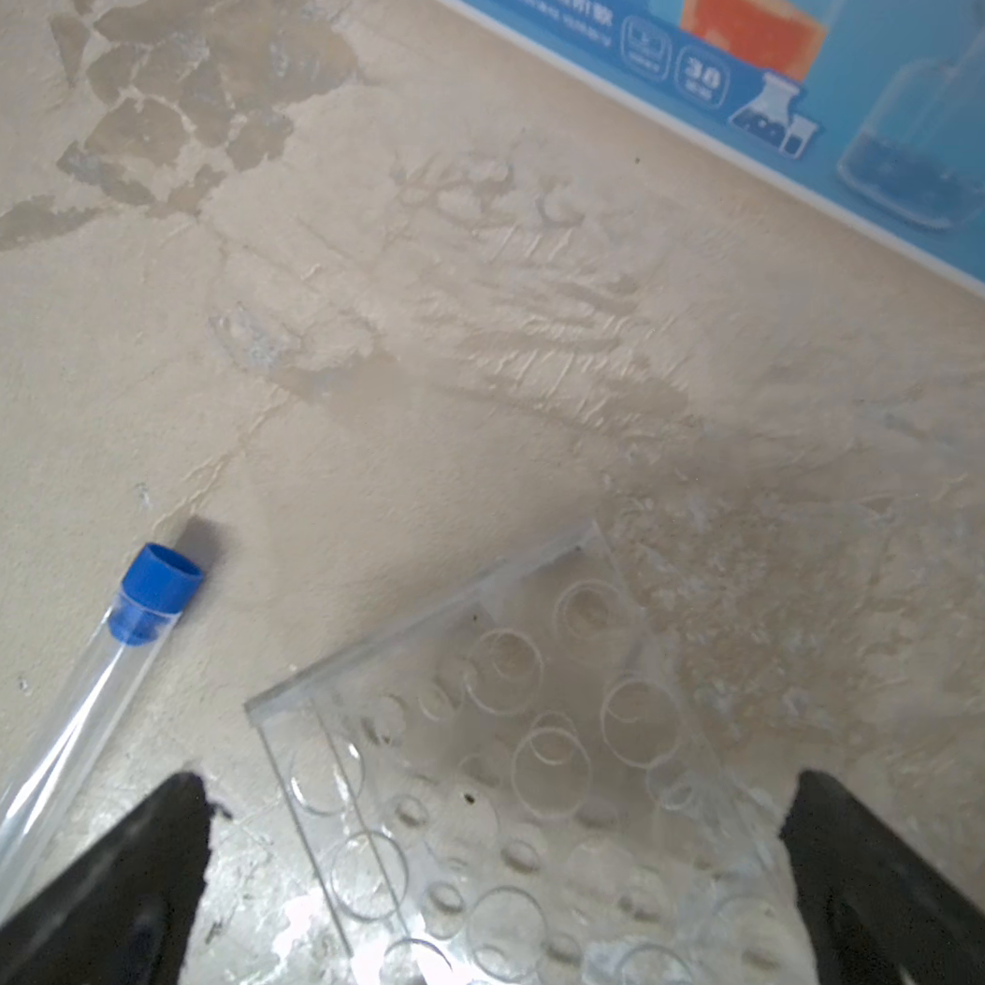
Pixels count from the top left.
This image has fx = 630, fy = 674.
Prompt: Compute the displacement from the fingertips to the blue printed label at pixel (x=974, y=128) in the end-effector frame. In centimetres, please. Just the number. Use signs: + is right and up and forward.
Response: [8.1, 8.6, 5.6]

